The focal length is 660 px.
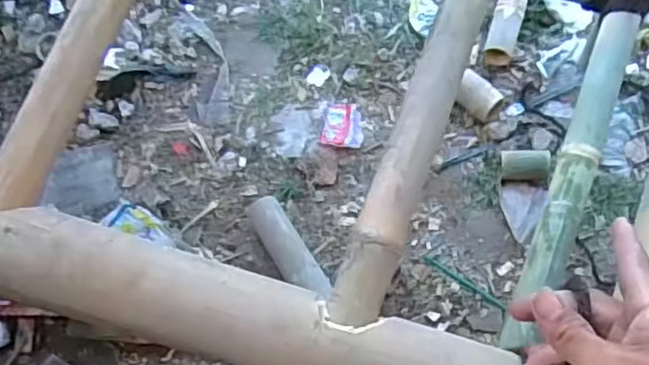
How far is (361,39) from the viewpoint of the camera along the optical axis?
1.520 metres

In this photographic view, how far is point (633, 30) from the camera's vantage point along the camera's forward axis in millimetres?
1183

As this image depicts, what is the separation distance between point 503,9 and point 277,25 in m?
0.510

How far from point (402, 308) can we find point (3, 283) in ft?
2.978

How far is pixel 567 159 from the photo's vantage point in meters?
1.109

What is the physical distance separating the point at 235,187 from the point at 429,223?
0.428 metres

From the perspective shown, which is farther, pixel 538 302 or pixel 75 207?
pixel 75 207

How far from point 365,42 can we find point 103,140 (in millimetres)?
626

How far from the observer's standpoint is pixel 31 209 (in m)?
0.533

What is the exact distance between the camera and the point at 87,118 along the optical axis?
1544 mm

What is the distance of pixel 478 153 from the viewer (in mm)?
1410

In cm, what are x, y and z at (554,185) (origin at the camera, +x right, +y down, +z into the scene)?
(39.9, 0.6, 110.4)

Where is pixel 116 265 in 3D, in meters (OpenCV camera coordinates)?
(-0.154, 0.064, 0.502)

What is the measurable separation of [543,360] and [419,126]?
8.84 inches

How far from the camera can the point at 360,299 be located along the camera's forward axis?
0.487 meters

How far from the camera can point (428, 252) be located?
1.351 m

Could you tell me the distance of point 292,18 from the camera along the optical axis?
5.108ft

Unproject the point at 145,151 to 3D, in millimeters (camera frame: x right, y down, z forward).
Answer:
(-393, -64, 1516)

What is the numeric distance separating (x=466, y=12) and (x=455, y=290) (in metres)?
0.848
